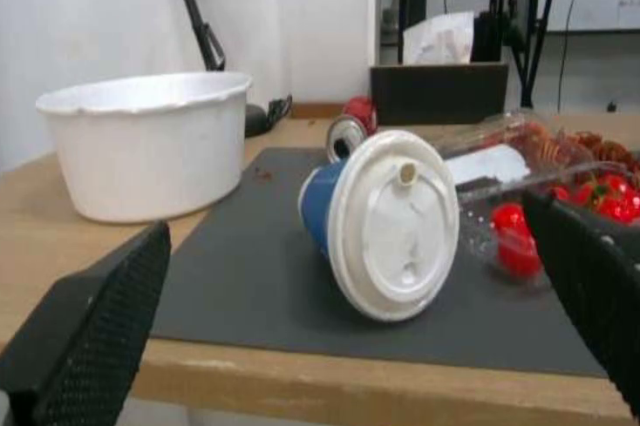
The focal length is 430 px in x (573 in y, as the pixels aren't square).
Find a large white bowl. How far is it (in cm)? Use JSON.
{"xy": [149, 146], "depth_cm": 38.9}
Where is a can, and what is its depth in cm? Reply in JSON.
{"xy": [378, 210], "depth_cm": 24.7}
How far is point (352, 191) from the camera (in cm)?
24.8
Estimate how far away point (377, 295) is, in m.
0.25
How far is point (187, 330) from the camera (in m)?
0.27
